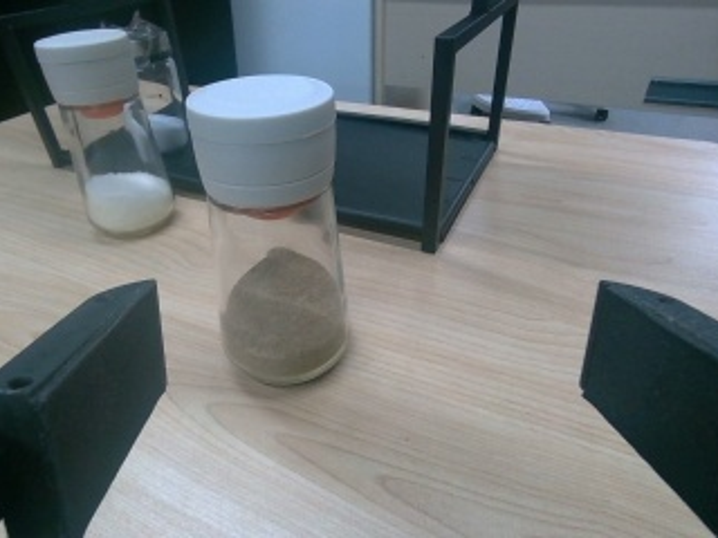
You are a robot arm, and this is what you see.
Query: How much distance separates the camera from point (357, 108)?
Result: 670 mm
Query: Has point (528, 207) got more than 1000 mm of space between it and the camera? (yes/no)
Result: No
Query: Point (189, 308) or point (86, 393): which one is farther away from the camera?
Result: Point (189, 308)
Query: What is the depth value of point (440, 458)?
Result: 243 mm
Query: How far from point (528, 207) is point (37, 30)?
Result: 532 mm
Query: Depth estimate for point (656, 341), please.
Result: 85 mm
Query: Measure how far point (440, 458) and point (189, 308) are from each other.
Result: 196 mm
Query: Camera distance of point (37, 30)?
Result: 489 mm
